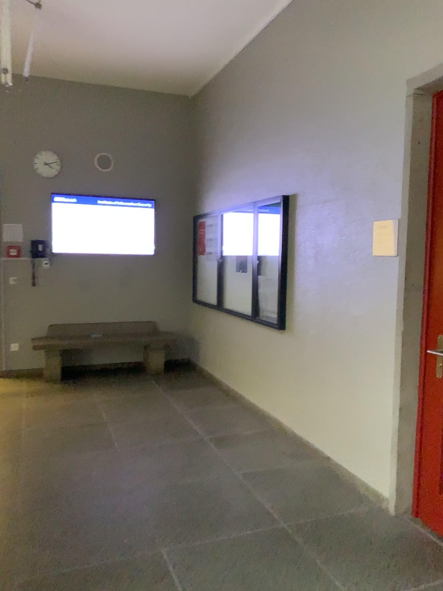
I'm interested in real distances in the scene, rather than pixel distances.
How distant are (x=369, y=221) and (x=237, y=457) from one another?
75.5 inches

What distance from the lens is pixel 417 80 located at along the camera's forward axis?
2.58m

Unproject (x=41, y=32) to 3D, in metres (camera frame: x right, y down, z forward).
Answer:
(-1.45, -2.07, 3.97)

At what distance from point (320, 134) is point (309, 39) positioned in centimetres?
78

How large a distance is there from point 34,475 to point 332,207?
2.71m

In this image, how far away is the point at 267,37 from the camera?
433 cm

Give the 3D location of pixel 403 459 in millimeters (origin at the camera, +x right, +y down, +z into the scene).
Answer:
(1045, 972, 2799)

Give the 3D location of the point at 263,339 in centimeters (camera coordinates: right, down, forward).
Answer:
(39, 46, 451)

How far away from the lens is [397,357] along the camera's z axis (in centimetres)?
277

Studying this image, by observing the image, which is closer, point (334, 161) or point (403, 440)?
point (403, 440)

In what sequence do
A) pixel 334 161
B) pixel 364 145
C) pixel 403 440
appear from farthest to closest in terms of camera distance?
pixel 334 161
pixel 364 145
pixel 403 440

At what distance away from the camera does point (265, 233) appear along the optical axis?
174 inches

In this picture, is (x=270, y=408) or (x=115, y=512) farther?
(x=270, y=408)

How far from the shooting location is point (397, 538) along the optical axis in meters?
2.62

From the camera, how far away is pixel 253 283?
4.62 metres

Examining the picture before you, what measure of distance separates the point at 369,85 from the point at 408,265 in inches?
46.1

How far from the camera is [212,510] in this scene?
9.41 ft

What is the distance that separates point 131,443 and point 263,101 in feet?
10.3

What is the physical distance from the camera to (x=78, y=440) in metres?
3.86

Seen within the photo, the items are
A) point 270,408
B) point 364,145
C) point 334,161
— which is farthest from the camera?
point 270,408

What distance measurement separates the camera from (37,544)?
8.18 ft

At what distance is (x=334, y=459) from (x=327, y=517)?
2.13 ft

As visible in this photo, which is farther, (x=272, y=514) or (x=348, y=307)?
(x=348, y=307)
